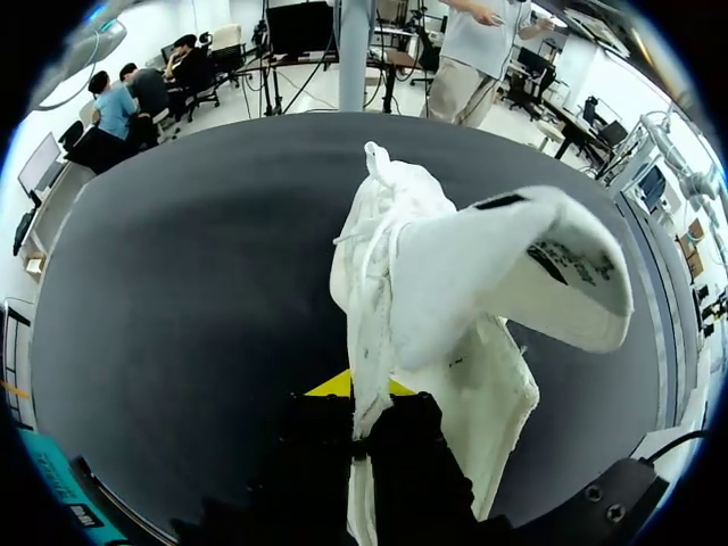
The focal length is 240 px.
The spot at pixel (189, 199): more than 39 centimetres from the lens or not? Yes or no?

no

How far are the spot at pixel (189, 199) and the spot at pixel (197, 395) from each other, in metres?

around 0.248 metres

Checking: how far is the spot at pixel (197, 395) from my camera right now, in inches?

around 6.1 inches

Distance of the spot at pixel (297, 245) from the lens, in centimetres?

around 22.7 centimetres

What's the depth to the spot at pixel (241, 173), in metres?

around 0.274 metres

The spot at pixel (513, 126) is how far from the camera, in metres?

around 2.180 metres

